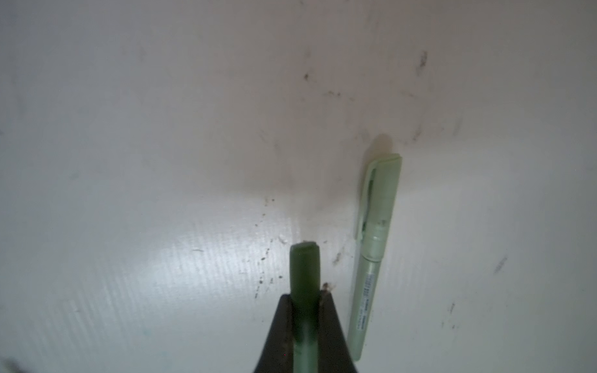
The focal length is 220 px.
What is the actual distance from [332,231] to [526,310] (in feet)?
0.57

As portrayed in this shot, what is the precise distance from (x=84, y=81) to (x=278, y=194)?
0.326ft

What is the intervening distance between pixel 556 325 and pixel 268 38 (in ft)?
0.95

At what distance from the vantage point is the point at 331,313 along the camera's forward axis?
0.08m

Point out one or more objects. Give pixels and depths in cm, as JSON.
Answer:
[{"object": "capped pale green pen", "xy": [375, 249], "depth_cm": 12.4}, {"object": "capped dark green pen", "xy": [305, 265], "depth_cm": 8.7}]

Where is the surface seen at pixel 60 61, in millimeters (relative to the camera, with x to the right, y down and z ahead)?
(-102, -51, 96)

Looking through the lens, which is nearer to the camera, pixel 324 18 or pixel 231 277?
pixel 324 18

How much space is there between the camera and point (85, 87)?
99 mm

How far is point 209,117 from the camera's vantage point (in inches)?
4.21

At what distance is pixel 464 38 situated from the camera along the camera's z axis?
10.6 cm

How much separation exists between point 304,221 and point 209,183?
5.6cm

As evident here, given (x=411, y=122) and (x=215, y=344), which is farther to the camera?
(x=215, y=344)

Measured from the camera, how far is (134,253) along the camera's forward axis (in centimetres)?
12.5

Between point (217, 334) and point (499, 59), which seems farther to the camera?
point (217, 334)

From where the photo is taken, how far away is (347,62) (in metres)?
0.10

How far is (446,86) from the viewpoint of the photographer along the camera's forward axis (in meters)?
0.11

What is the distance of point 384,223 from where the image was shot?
4.71 inches

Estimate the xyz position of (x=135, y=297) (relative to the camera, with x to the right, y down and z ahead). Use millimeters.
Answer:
(-97, 62, 133)
